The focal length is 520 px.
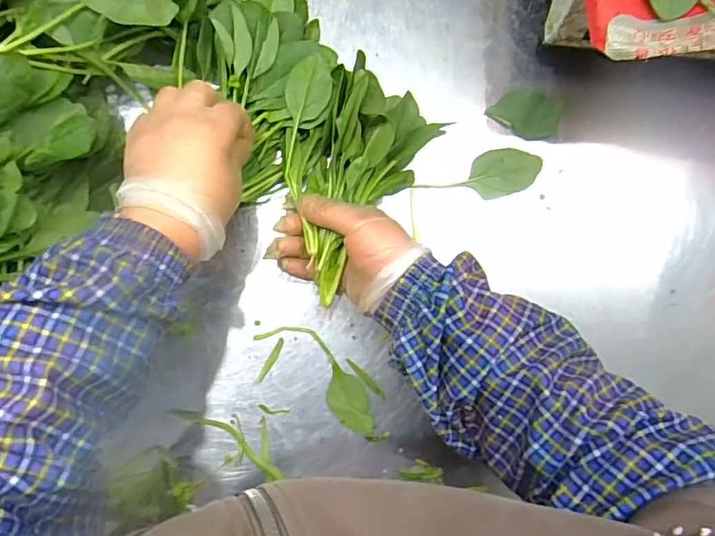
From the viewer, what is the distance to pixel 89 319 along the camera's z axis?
29.1cm

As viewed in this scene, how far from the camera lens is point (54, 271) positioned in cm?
30.2

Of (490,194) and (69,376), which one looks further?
(490,194)

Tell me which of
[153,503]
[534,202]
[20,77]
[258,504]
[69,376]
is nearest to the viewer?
[258,504]

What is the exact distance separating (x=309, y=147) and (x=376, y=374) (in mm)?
204

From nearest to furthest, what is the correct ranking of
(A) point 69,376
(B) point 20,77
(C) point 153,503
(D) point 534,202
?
(A) point 69,376, (B) point 20,77, (C) point 153,503, (D) point 534,202

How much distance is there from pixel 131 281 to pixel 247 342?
171mm

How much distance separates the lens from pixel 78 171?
41.2 centimetres

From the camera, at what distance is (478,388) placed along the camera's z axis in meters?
0.35

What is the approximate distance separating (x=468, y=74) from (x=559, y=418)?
0.31m

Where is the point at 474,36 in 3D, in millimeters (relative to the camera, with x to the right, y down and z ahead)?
(108, -214, 482)

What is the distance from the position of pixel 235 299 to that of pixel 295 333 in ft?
0.20

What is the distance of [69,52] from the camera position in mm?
389

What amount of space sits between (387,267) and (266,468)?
21.0cm

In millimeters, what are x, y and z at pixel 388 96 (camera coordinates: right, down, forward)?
(28, -154, 470)

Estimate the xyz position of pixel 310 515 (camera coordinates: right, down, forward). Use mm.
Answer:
(-21, 113, 238)

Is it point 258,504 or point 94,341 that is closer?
point 258,504

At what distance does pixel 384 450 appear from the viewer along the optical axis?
45.7 cm

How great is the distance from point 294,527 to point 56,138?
31.7 cm

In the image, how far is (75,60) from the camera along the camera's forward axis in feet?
1.30

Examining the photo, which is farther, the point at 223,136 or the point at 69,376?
the point at 223,136

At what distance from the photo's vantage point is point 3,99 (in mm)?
342

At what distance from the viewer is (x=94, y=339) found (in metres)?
0.29
